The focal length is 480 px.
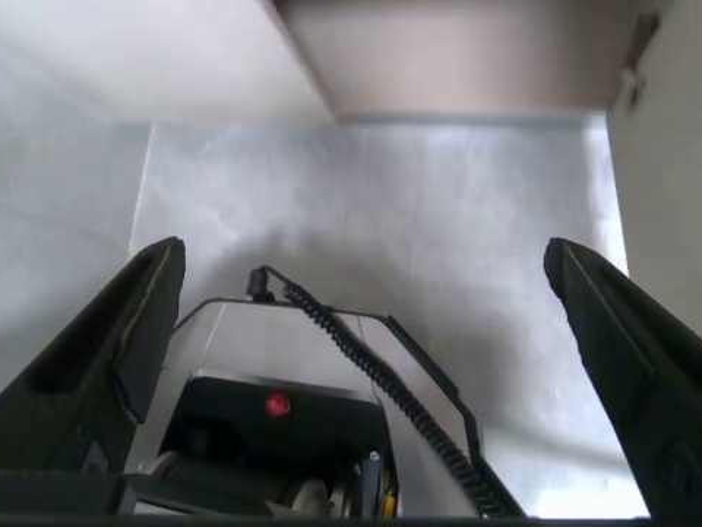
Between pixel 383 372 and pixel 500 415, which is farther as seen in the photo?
pixel 500 415

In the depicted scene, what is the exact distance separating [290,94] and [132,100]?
0.24 m

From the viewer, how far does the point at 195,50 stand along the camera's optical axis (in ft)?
1.77

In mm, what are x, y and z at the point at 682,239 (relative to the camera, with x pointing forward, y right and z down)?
(431, 292, -21)

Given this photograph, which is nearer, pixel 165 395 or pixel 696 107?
pixel 696 107

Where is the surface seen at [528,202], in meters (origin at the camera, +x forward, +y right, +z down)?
(0.758, 0.277, -0.095)

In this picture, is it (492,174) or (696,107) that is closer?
(696,107)

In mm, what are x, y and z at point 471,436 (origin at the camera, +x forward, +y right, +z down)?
(520, 129, 187)

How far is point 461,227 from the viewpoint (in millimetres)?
780

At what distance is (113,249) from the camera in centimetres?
88.8

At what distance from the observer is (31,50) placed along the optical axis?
558 millimetres

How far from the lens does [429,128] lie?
0.81m

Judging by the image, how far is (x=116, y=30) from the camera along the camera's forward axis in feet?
1.66

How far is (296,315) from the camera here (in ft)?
1.87

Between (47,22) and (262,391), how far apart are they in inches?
18.65

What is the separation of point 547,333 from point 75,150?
800 millimetres

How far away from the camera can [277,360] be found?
0.56 meters

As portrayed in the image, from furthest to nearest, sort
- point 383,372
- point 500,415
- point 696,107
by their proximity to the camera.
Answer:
point 500,415 > point 383,372 > point 696,107

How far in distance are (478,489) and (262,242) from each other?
0.54 meters

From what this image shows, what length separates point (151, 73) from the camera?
0.60 metres

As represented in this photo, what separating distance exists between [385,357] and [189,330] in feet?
0.83

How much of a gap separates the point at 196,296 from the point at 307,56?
0.50m

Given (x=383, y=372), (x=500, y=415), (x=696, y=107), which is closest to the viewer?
(x=696, y=107)
